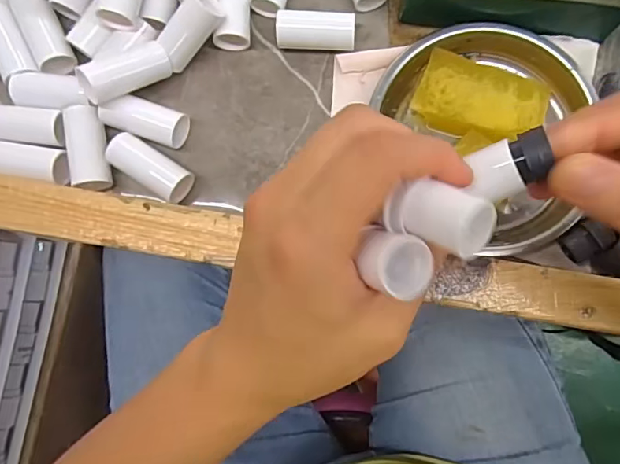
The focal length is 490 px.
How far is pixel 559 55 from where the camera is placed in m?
0.265

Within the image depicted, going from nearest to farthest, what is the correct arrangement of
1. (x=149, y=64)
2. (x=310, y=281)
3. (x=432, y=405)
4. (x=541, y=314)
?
(x=310, y=281)
(x=541, y=314)
(x=149, y=64)
(x=432, y=405)

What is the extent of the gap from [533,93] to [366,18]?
4.36 inches

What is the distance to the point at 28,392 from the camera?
0.486m

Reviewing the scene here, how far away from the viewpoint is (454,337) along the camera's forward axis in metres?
0.376

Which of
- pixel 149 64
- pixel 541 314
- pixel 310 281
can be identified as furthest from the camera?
pixel 149 64

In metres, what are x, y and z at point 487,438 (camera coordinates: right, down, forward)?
(0.133, 0.154, 0.356)

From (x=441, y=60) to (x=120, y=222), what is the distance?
20.1cm

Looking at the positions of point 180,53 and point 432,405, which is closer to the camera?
point 180,53

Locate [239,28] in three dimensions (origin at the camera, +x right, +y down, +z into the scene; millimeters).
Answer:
(-40, -119, 286)

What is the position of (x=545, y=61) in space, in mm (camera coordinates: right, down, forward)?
(139, -100, 272)

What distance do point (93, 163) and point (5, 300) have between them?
8.77 inches

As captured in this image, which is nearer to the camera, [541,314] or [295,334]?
[295,334]

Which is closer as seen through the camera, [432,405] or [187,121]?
[187,121]

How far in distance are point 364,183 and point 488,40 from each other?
0.595ft

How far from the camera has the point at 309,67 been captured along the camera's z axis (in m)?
0.298

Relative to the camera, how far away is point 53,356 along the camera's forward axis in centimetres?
49.7

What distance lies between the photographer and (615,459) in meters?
0.873

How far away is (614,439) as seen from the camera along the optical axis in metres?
0.873

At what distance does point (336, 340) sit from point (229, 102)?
183 millimetres

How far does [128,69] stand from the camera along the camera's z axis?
0.272 metres

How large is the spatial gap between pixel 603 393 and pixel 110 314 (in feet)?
2.787

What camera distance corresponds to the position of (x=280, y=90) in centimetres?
29.8
